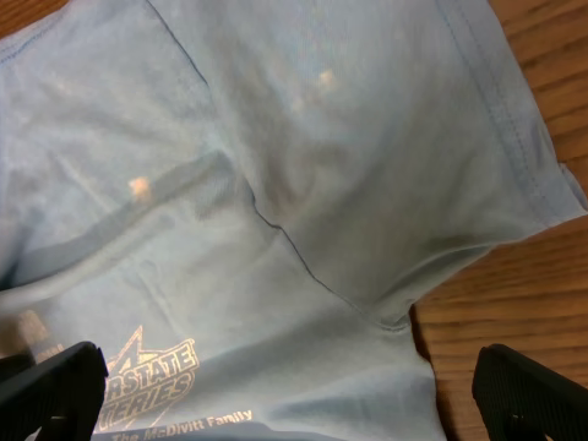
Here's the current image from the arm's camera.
> how far left-right is the T-shirt at pixel <228, 167> relative to the hand
In mm, please.
left: 30 mm
> After a 260 mm push forward along its pointing axis, is the end effector still shy of the T-shirt at pixel <228, 167>? True or false?
false
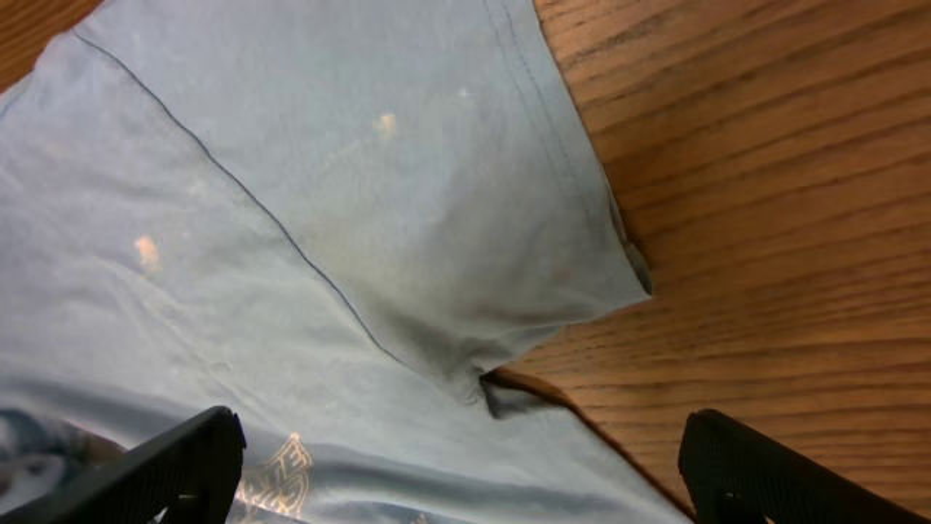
> how far left-right is the T-shirt at pixel <312, 224> relative to the hand
In mm, please.
left: 65 mm
> After a 53 mm push forward along its pointing axis, is the end effector still shy of the T-shirt at pixel <312, 224>? True or false?
true
